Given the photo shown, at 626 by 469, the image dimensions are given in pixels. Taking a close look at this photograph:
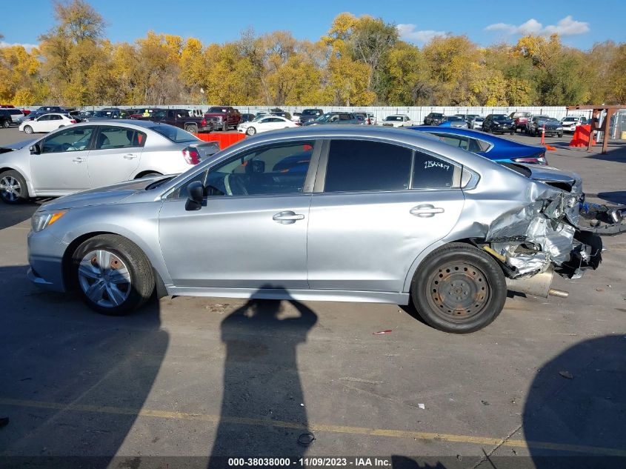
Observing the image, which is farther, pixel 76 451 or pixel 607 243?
pixel 607 243

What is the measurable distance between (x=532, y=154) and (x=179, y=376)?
7.70 meters

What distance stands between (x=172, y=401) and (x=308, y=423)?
0.99 meters

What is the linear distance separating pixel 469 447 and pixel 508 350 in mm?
1430

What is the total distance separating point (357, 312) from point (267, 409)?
1875 mm

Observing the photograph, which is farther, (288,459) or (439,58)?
(439,58)

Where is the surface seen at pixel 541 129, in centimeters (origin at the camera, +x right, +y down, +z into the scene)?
(1758, -811, 3916)

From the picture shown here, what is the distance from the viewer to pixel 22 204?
1055 cm

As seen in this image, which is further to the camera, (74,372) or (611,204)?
(611,204)

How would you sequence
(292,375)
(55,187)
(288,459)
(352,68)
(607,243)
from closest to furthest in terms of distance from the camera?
(288,459) → (292,375) → (607,243) → (55,187) → (352,68)

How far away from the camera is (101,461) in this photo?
293cm

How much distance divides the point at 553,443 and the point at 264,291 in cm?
256

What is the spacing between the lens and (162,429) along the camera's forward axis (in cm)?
323

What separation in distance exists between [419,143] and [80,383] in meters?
3.38

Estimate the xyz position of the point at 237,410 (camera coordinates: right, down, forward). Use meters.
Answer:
(-0.51, 1.19, 3.42)

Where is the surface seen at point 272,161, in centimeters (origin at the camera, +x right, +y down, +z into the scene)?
(-38, -67, 471)

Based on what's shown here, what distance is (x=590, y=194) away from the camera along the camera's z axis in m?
12.1

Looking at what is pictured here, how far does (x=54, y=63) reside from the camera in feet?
222

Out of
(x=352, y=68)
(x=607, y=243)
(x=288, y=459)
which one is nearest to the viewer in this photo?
(x=288, y=459)

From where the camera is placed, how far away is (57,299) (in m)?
5.41

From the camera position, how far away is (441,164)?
14.6 feet

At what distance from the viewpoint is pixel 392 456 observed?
9.77 feet

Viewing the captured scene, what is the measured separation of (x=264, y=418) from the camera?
3330 millimetres
